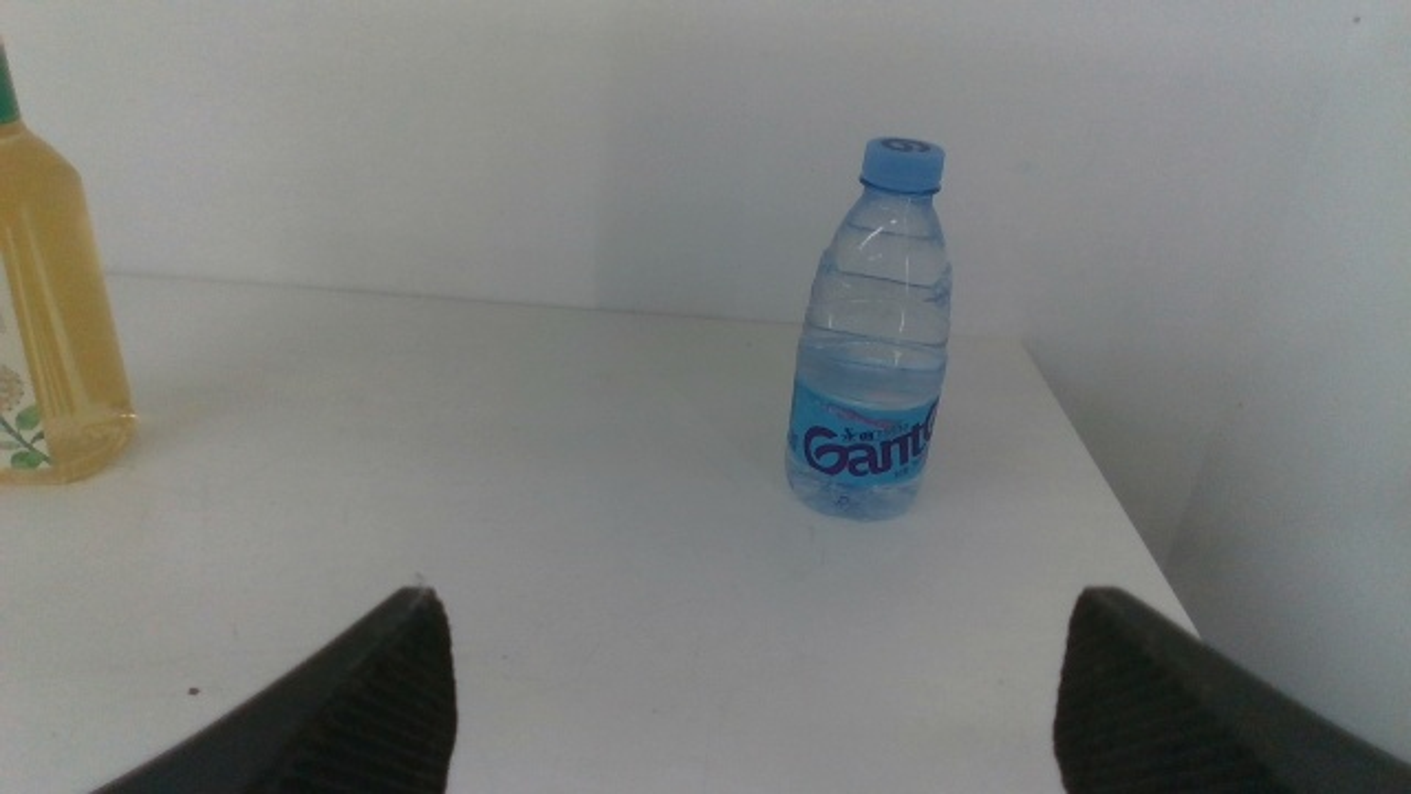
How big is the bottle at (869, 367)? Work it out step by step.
True size ≈ 16.1 cm
Opposite edges: (840, 514), (915, 142)
Apparent size = √((915 − 840)² + (514 − 142)²) = 379 px
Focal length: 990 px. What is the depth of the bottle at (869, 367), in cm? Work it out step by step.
Distance = focal length × true size ÷ apparent size = 990 × 16.1 ÷ 379 = 42.1 cm
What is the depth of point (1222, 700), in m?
0.09
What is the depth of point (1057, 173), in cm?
58.5
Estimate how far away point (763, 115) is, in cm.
57.3
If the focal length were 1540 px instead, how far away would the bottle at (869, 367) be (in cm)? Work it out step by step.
Distance = focal length × true size ÷ apparent size = 1540 × 16.1 ÷ 379 = 65.4 cm
